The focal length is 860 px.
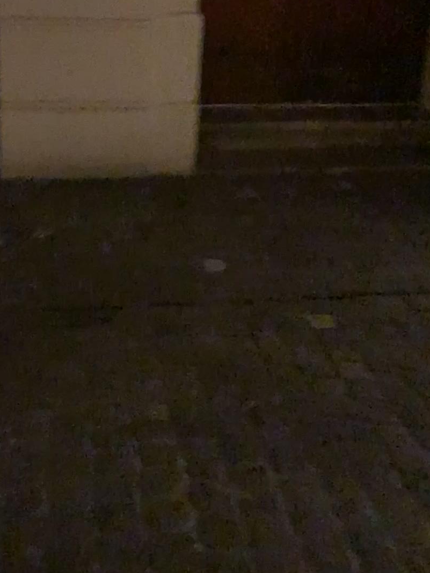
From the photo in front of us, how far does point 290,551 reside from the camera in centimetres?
190

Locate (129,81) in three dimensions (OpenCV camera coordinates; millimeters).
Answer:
(-389, -933, 3830)

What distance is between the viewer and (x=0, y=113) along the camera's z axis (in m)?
3.74

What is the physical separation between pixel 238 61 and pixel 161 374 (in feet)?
7.99

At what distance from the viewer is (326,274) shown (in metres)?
3.28

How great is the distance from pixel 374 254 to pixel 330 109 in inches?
59.1

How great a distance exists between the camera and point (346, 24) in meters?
4.57

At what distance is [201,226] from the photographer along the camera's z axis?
3.59 meters

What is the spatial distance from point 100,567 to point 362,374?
1.11m

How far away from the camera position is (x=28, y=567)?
1.79 metres

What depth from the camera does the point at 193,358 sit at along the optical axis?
8.72 ft

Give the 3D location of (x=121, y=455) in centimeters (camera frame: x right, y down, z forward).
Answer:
(-24, 42, 218)

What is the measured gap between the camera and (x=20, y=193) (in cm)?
374

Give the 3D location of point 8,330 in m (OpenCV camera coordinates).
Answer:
(-0.66, 0.14, 2.74)

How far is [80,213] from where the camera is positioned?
3605 mm
